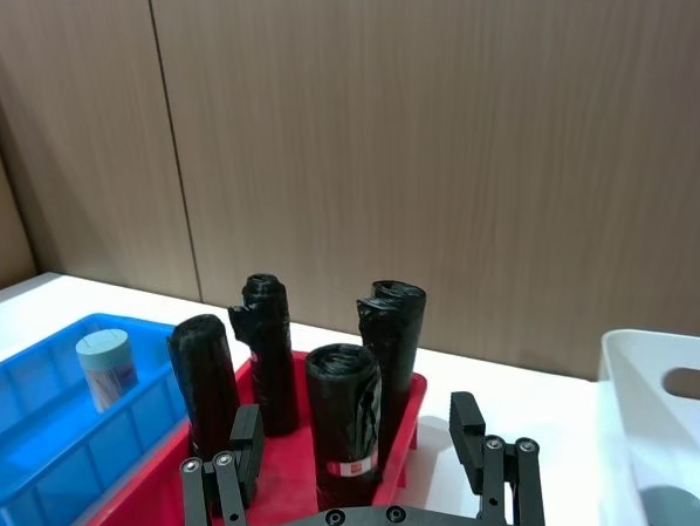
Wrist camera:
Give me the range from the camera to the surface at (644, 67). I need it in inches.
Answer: around 15.7 in
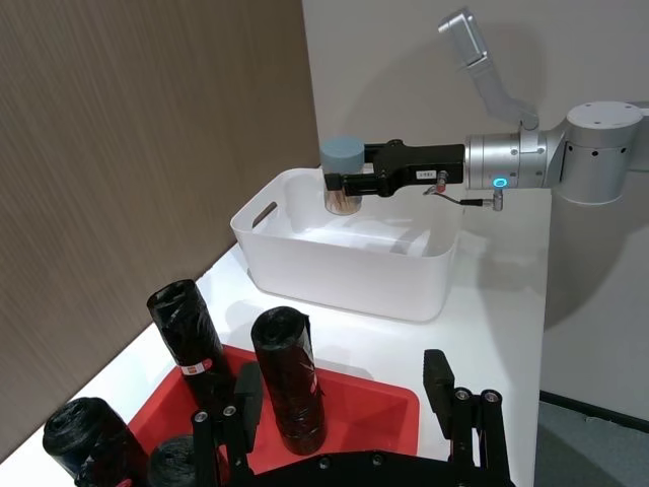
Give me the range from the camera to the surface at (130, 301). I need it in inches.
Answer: around 20.8 in
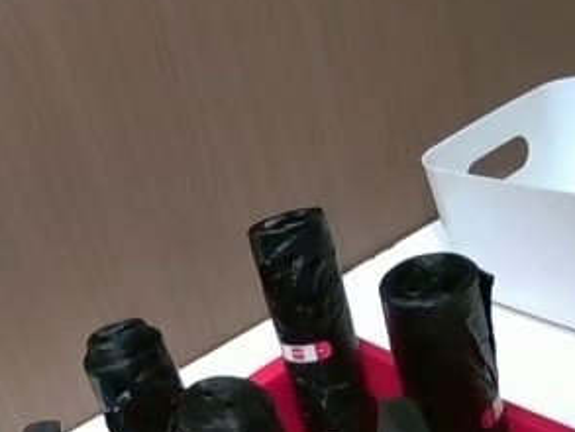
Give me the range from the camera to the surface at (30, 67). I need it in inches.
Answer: around 20.2 in
